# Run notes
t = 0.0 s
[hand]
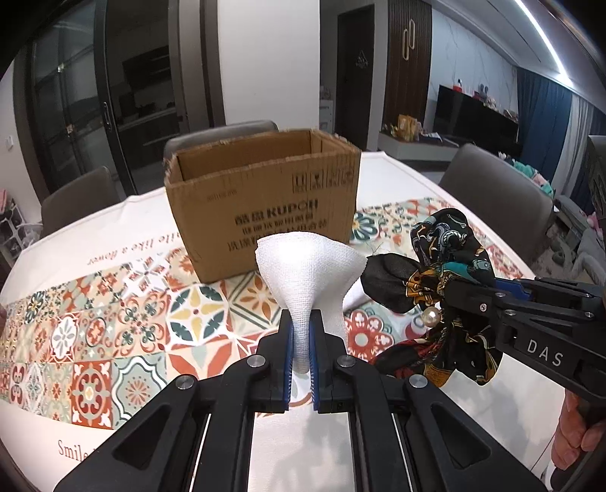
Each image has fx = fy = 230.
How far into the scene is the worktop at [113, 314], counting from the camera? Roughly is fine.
Looking through the camera, the worktop at [113, 314] is about 10 inches away.

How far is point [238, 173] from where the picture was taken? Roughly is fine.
From the viewpoint of this photo, point [238, 173] is 9 inches away.

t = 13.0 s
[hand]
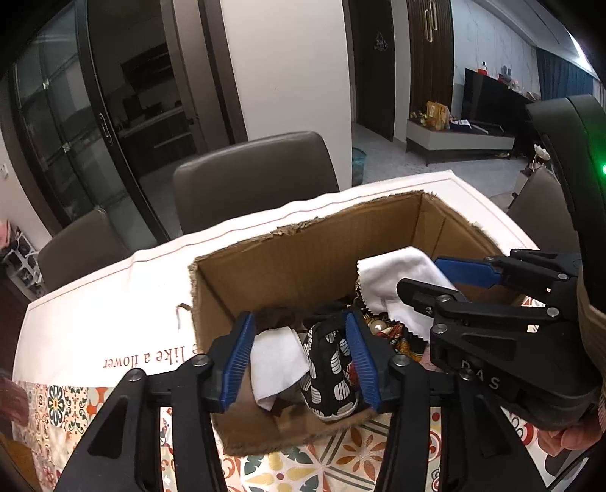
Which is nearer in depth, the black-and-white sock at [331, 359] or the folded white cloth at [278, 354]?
Of the black-and-white sock at [331, 359] and the folded white cloth at [278, 354], the one in front from the camera's view is the black-and-white sock.

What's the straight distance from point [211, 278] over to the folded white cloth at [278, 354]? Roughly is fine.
The distance of point [211, 278] from the folded white cloth at [278, 354] is about 4 inches.

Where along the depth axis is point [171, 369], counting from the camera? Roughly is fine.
From the lens, point [171, 369] is about 10 inches away.

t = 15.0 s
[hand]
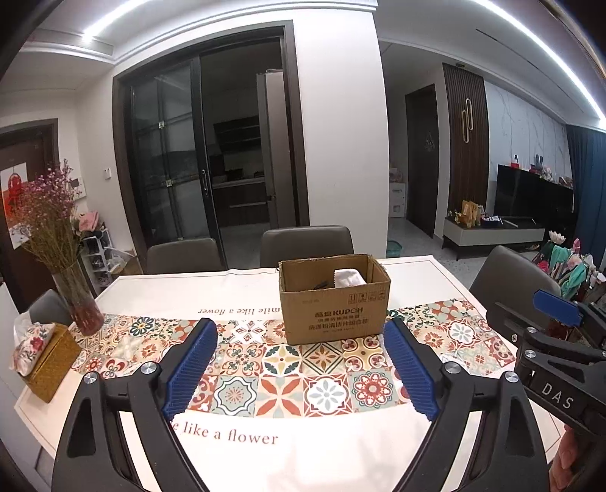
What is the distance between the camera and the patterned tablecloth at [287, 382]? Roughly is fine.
From the lens, the patterned tablecloth at [287, 382] is about 17 inches away.

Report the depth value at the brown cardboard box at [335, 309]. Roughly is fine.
The distance from the camera to the brown cardboard box at [335, 309] is 18 inches.

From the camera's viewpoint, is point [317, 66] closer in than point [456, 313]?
no

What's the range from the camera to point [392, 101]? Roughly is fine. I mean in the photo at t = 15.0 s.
In camera coordinates, point [392, 101] has a depth of 120 inches.

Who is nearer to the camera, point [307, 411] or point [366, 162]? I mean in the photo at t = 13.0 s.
Depth-wise, of point [307, 411] and point [366, 162], the nearer is point [307, 411].

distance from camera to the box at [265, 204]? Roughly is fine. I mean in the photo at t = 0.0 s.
The box at [265, 204] sits 10 inches from the camera.

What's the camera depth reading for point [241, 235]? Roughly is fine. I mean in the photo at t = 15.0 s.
The distance from the camera to point [241, 235] is 131 inches.

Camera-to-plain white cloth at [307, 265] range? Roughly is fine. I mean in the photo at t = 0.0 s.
The camera's distance to the plain white cloth at [307, 265] comes out to 5 inches.

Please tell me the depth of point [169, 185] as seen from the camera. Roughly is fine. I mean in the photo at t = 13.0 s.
From where the picture was taken, point [169, 185] is about 88 inches away.

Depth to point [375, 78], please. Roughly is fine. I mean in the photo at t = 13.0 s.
The distance between the lens and point [375, 78] is 84 inches.

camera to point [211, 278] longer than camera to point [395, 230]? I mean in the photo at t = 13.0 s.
no

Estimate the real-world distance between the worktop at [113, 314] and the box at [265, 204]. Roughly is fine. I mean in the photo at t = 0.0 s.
The actual distance between the worktop at [113, 314] and the box at [265, 204] is close to 11 inches.

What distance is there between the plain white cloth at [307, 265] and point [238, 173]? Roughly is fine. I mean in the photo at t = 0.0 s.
Point [238, 173] lies at a distance from the plain white cloth at [307, 265] of about 6 inches.

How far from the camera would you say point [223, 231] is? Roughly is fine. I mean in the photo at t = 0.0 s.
Seen from the camera, point [223, 231] lies at a depth of 10 inches.

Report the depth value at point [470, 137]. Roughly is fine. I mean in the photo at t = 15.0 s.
Point [470, 137] has a depth from the camera of 75 inches.

